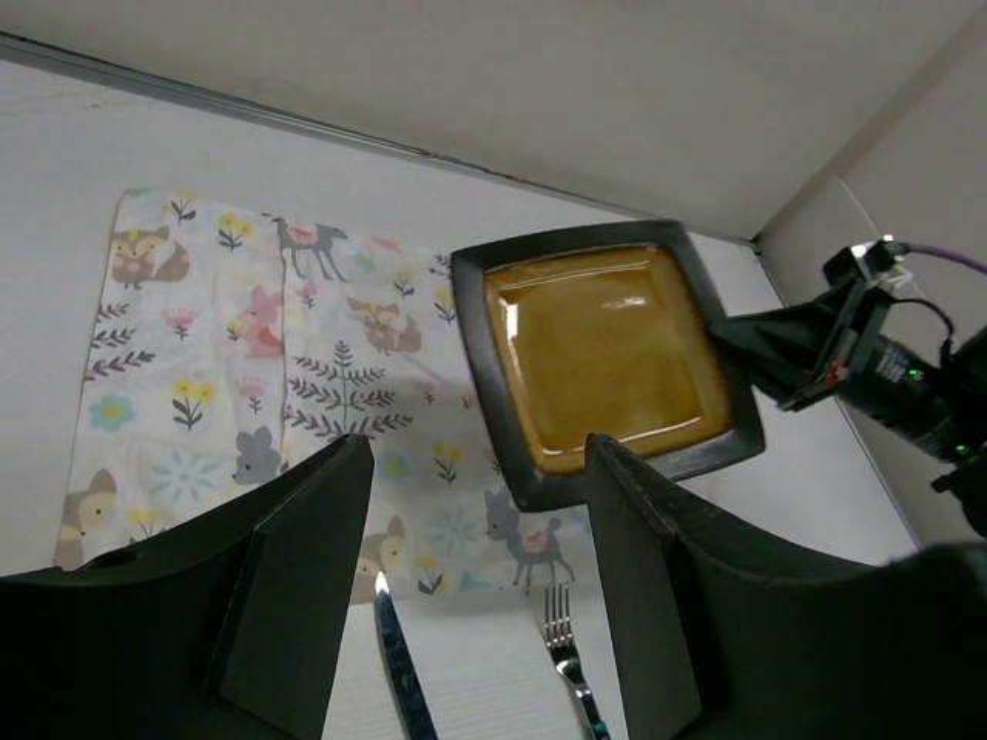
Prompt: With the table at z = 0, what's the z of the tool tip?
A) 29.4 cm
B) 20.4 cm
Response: A) 29.4 cm

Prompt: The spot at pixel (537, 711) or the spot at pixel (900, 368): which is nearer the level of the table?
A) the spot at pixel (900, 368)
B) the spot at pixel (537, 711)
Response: B) the spot at pixel (537, 711)

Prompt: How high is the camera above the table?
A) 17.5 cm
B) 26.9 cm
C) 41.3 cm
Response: C) 41.3 cm

